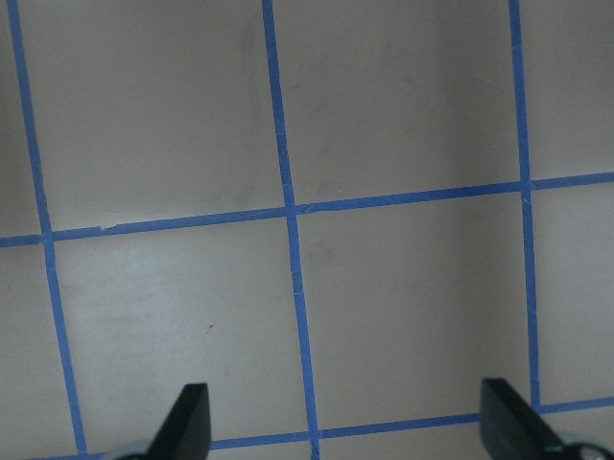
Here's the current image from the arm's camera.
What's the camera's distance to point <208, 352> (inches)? Close to 18.1 in.
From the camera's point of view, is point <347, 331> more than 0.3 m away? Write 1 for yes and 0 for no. 1
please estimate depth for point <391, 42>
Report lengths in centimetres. I'd say 43.0 cm.
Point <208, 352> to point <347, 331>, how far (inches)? Roughly 5.7 in.
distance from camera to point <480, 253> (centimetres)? Looks like 45.4 cm.
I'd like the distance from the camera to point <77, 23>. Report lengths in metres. Close to 0.424 m.
